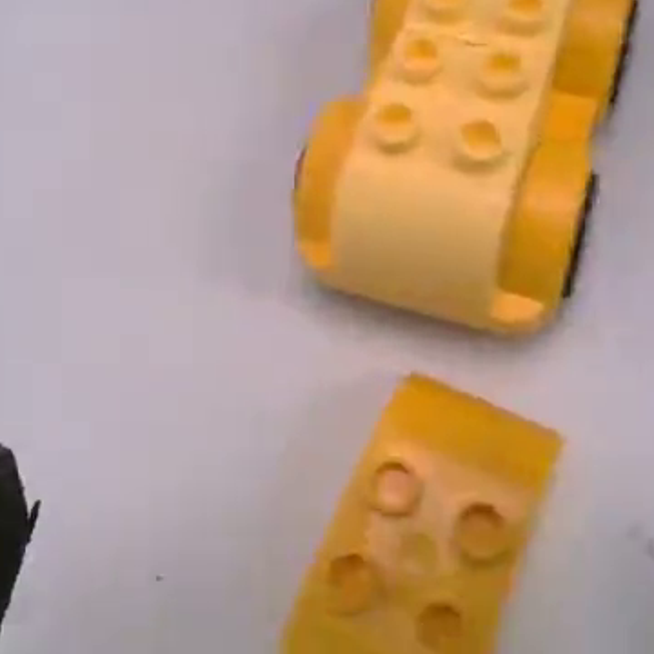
Q: What 3D move, in the hand's own frame, puts the fingertips on the studded block at 420,535? Report lengths in inches.
A: 0 inches to the right, 1 inch down, 1 inch forward
